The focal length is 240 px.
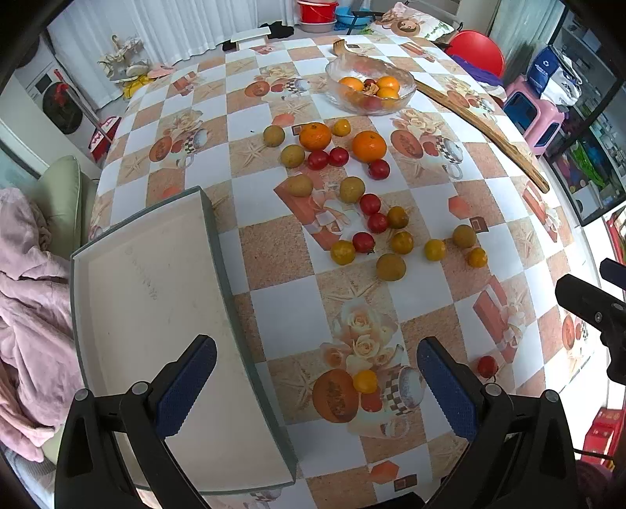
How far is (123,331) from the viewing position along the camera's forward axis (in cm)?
20.0

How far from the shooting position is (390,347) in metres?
0.206

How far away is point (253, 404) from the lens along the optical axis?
19.2 centimetres

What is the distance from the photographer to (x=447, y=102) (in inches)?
11.07

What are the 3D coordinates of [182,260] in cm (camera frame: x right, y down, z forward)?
(-13.7, -0.7, 22.3)

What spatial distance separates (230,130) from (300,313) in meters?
0.256

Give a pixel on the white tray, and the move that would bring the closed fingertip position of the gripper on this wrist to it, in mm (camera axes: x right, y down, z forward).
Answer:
[157,313], offset (-163, 13, 77)

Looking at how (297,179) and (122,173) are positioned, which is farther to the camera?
(122,173)

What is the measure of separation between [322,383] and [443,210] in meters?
0.222

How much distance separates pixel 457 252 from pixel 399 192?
0.300 feet

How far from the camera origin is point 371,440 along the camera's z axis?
0.598ft

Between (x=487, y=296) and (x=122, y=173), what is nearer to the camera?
(x=487, y=296)

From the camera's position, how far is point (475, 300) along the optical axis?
0.214 metres

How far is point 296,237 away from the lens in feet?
0.768

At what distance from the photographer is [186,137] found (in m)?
0.278

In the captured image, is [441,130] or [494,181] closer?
[494,181]

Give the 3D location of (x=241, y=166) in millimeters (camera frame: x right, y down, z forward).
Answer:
(-87, -119, 259)

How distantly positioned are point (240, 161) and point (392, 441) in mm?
347
